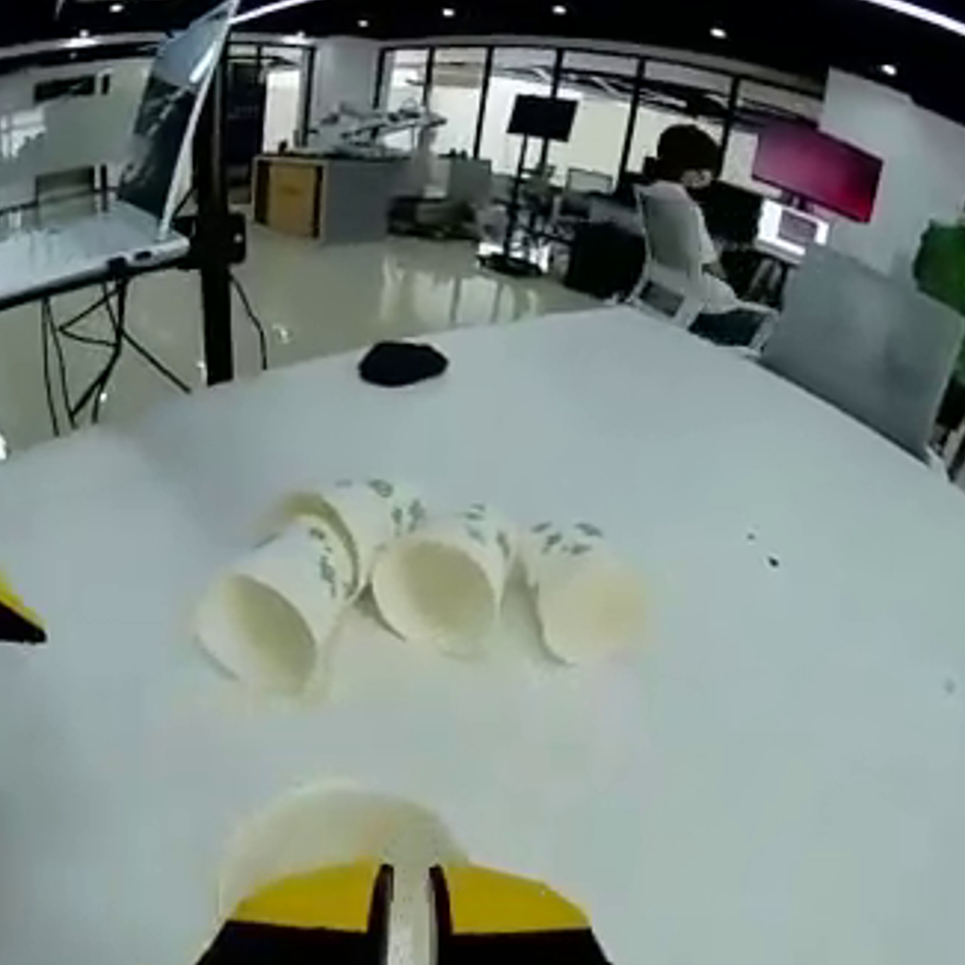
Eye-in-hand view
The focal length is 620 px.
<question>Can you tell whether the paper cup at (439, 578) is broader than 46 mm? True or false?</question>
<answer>true</answer>
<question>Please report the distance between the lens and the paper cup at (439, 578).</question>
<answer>The paper cup at (439, 578) sits about 33.8 cm away.</answer>
